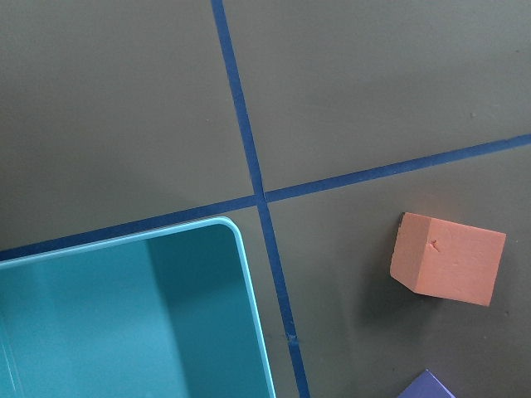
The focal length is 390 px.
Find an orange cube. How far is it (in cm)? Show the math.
Pixel: (443, 259)
Opposite edges: (438, 296), (454, 223)
Size in pixels = √((454 − 438)² + (296 − 223)²) = 75 px
Actual size ≈ 5.9 cm
Distance = focal length × actual size ÷ size in pixels = 390 × 5.9 ÷ 75 = 30.7 cm
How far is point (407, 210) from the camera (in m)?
0.358
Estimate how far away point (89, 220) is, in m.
0.343
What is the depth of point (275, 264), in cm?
35.5
